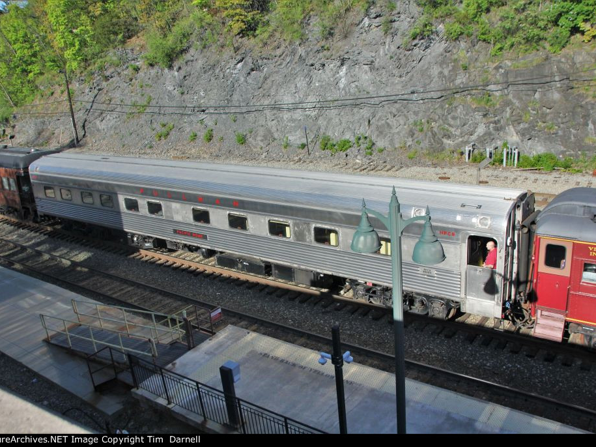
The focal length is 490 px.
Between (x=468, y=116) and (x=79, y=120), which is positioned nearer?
(x=468, y=116)

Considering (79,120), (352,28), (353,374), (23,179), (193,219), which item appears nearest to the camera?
(353,374)

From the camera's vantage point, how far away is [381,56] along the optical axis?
33345mm

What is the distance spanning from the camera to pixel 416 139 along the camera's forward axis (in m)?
30.9

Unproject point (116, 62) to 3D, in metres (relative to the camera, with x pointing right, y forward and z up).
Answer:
(-19.01, 50.73, 16.85)

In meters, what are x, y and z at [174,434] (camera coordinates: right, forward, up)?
(-2.21, 8.64, -3.77)

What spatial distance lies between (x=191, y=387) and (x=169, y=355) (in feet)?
7.34

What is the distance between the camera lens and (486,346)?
12.0m

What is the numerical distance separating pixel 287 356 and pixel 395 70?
25.8 meters

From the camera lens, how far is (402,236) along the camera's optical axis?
12.6m

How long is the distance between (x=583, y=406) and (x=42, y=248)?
825 inches

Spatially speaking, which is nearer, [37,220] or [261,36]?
[37,220]

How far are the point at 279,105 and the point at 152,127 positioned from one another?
13936 millimetres

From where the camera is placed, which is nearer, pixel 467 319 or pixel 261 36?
pixel 467 319

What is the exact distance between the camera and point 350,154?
32.9 m

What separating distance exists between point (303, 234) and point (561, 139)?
752 inches

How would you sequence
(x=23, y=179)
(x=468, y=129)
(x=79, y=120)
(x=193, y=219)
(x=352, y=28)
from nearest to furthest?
(x=193, y=219), (x=23, y=179), (x=468, y=129), (x=352, y=28), (x=79, y=120)

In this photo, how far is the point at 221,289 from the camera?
16.3 metres

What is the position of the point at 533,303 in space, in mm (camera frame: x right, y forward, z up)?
(5541, 11467, -1891)

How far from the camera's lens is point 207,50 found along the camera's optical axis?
142ft

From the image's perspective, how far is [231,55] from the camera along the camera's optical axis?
41.2 meters

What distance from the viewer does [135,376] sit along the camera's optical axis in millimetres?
10805

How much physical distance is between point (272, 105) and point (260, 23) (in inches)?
344
